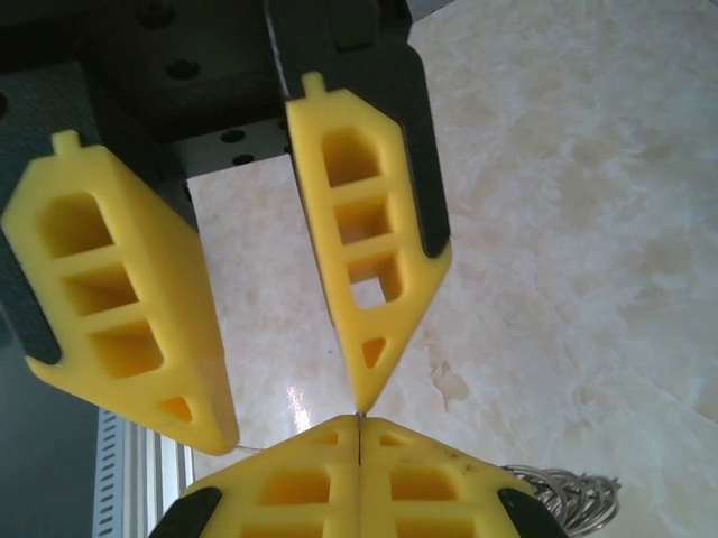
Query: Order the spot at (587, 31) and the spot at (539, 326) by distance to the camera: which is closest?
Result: spot at (539, 326)
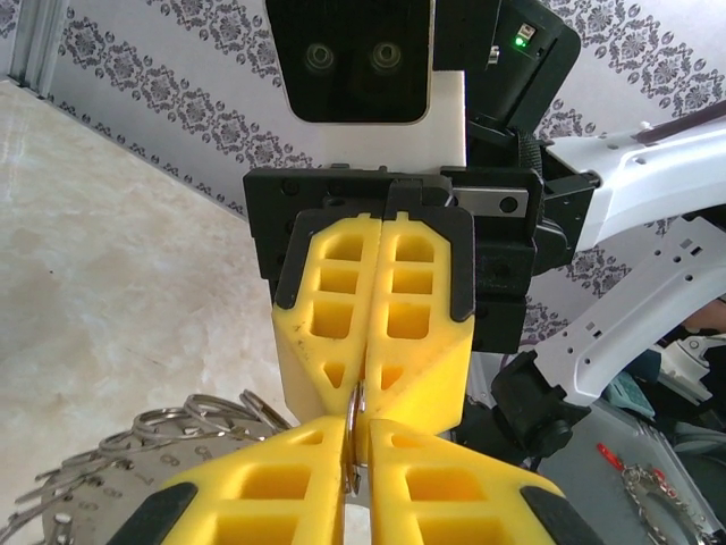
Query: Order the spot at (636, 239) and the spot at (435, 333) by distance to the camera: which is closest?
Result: spot at (435, 333)
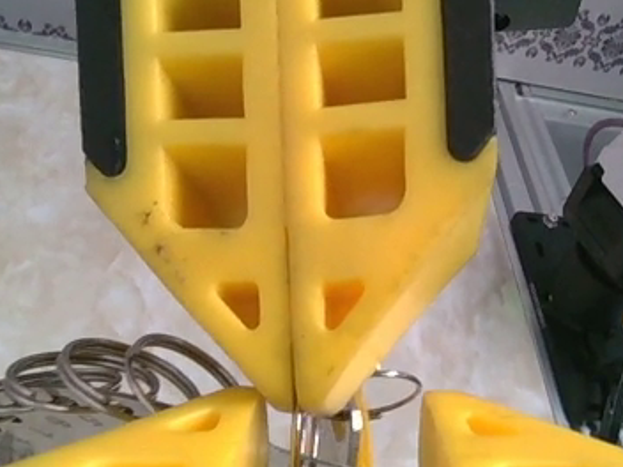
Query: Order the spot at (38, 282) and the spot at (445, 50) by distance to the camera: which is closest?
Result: spot at (445, 50)
